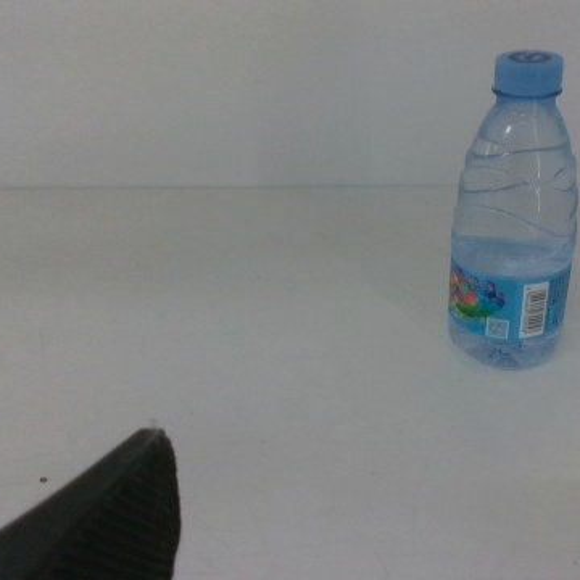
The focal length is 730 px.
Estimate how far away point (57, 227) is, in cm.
57.5
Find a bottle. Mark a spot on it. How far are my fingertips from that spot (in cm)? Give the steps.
Where the fingertips would meet: pixel (395, 490), depth ≈ 11.9 cm
Bottle: pixel (513, 232), depth ≈ 35.9 cm
Ahead = object depth − fingertip depth = 35.9 − 11.9 = 24.0 cm
Right of the fingertips ≈ 7.3 cm
Down from the fingertips ≈ -6.3 cm
Total distance = √(ahead² + right² + down²) = √(24.0² + 7.3² + (-6.3)²) = 25.9 cm
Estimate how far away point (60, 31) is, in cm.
56.5
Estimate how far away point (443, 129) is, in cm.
59.9
